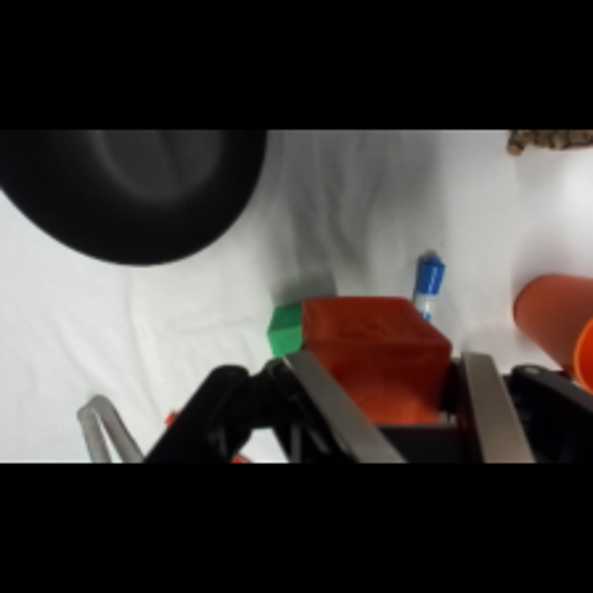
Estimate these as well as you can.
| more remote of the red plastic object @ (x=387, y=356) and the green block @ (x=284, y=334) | the green block |
